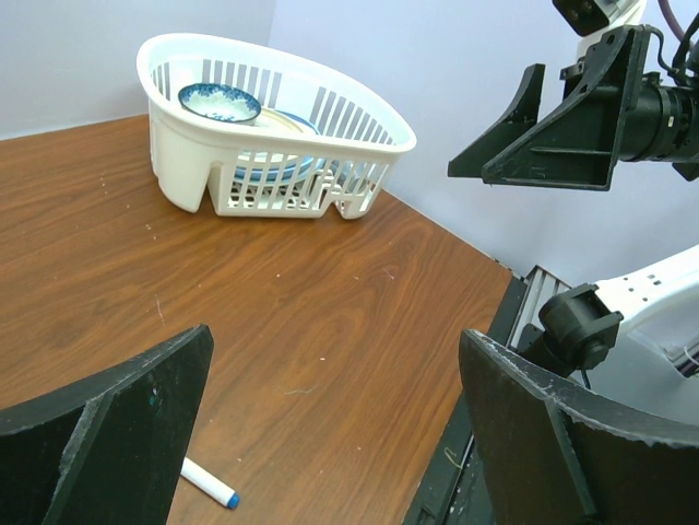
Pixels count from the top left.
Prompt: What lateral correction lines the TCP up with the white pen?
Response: 112 millimetres left.

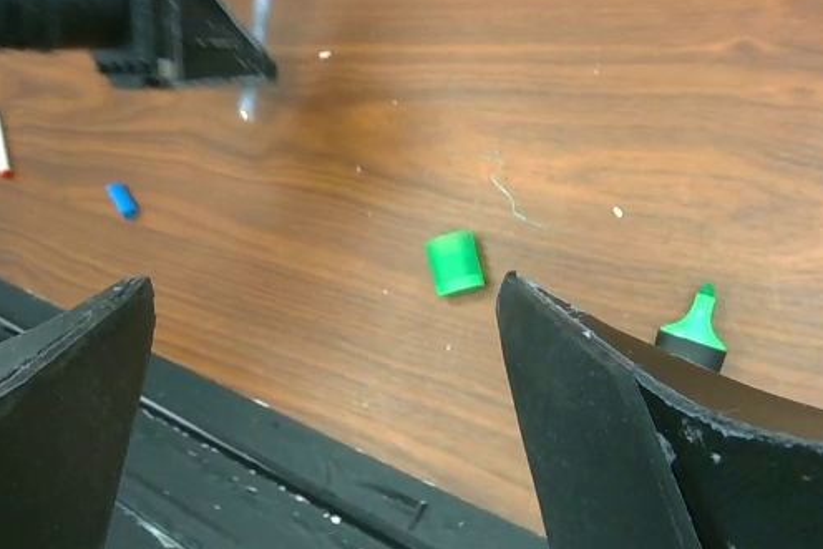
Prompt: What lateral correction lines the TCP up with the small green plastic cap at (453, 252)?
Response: 68 millimetres right.

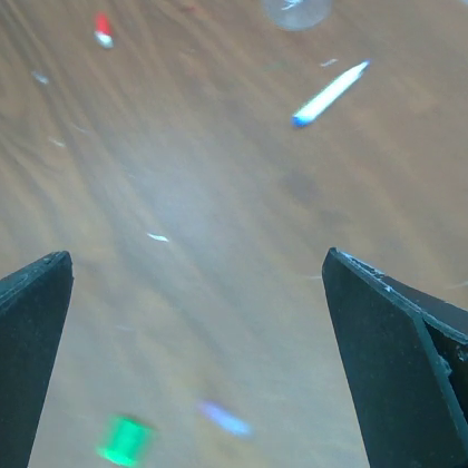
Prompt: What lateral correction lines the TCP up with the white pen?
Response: 151 millimetres right.

